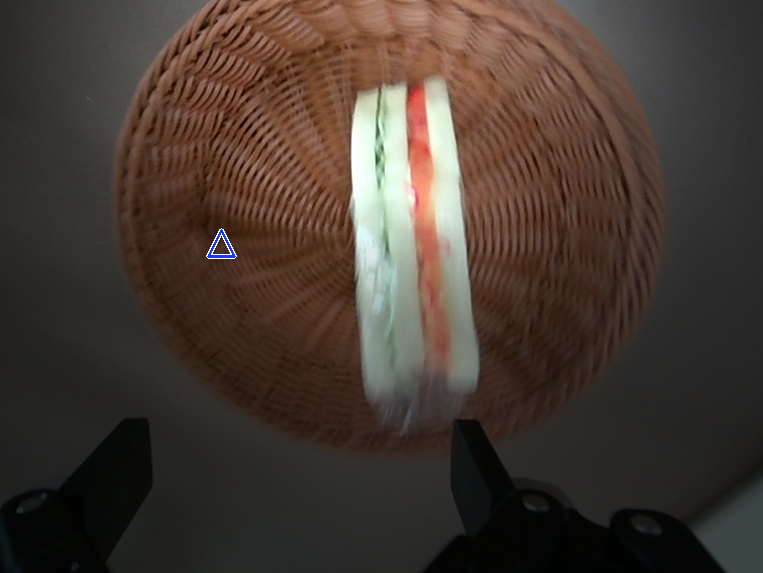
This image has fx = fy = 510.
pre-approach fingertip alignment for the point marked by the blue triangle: Left: 6.6 centimeters and up: 3.6 centimeters.
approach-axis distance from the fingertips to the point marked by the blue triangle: 18.0 centimeters.
